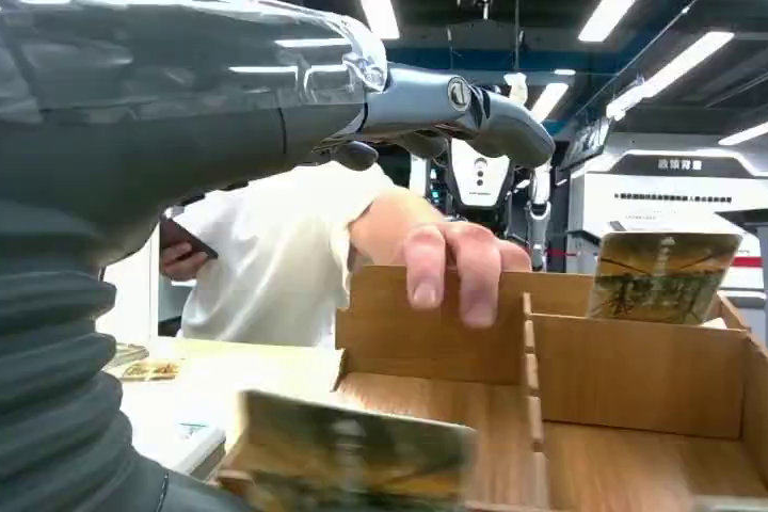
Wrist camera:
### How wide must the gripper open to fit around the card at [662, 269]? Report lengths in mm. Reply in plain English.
The real width of the card at [662, 269] is roughly 55 millimeters.

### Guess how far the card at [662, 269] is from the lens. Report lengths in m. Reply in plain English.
From where the picture was taken, the card at [662, 269] is about 0.196 meters away.

